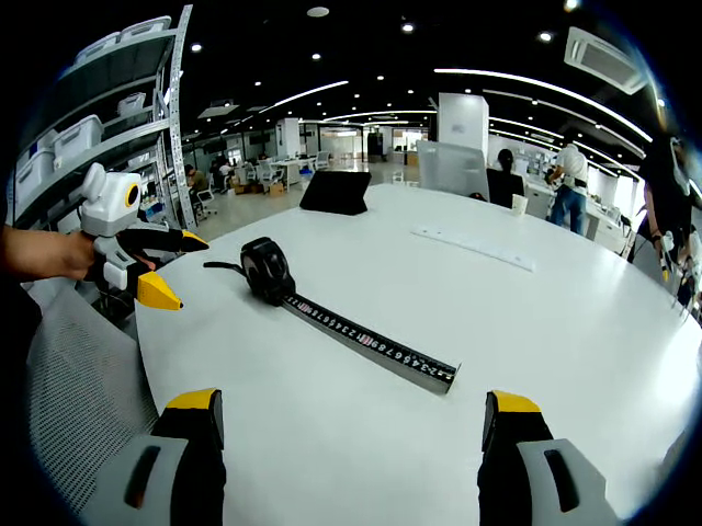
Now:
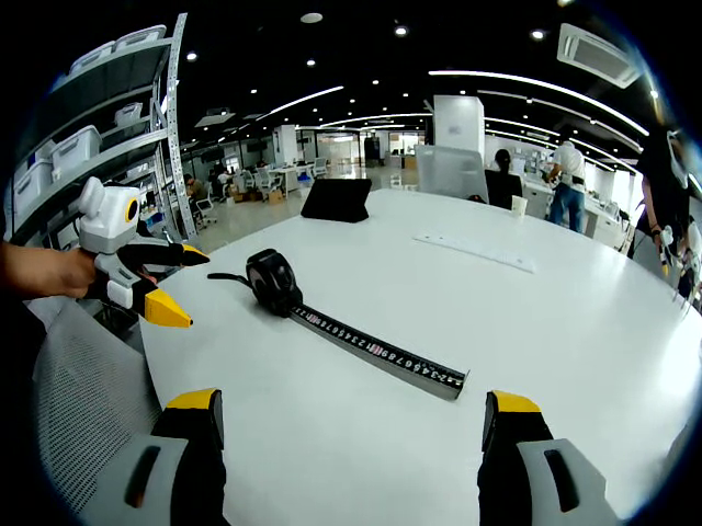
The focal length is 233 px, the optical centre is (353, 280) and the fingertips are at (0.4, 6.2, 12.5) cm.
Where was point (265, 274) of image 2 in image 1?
[259, 262]
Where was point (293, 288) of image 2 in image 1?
[286, 277]
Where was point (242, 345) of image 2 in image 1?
[235, 333]
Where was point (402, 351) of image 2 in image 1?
[392, 342]
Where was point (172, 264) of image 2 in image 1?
[171, 250]
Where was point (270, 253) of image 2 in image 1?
[264, 241]
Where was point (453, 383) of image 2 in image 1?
[443, 377]
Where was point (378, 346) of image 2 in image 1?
[369, 337]
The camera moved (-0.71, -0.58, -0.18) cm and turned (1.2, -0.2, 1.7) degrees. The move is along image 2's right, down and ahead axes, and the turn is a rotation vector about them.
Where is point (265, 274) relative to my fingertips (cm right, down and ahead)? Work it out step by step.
Same point in image 1: (259, 262)
Lens distortion: small
Without the rotation = (259, 262) rotated by (-1.2, 0.2, -1.7) degrees = (260, 270)
Parallax in x = 260 − 265 = -5 px, too small to triangulate
Depth by eye ≈ 29.8 cm
Right of the camera ≈ -11.8 cm
Down from the camera ≈ -0.8 cm
Offset = (right, down, depth) − fingertips = (-11.8, -0.8, 29.8) − (0.4, 6.2, 12.5) = (-12.2, -7.0, 17.3) cm
Is that point where the fingertips would close? no
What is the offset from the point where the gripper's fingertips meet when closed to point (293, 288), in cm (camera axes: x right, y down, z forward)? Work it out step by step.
Same point in image 1: (286, 277)
Lens distortion: small
Without the rotation = (286, 277) rotated by (-1.2, 0.2, -1.7) degrees = (287, 284)
Parallax in x = 287 − 293 = -6 px, too small to triangulate
Depth by eye ≈ 31.5 cm
Right of the camera ≈ -8.3 cm
Down from the camera ≈ 1.1 cm
Offset = (right, down, depth) − fingertips = (-8.3, 1.1, 31.5) − (0.4, 6.2, 12.5) = (-8.7, -5.1, 19.0) cm
Is that point where the fingertips would close? no
